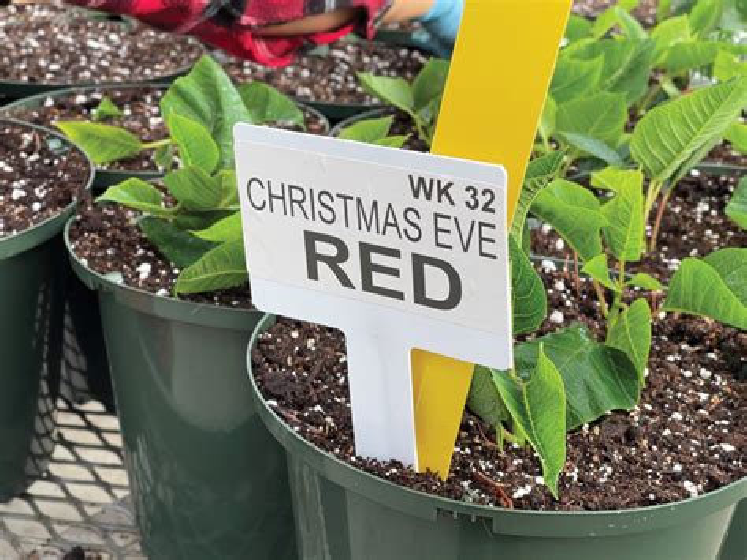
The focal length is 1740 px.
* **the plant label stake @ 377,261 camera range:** 30.0 in
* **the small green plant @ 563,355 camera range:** 33.2 in
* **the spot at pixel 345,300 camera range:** 30.7 in
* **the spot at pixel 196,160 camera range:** 38.6 in
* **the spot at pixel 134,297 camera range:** 37.2 in
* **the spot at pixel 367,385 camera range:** 31.4 in
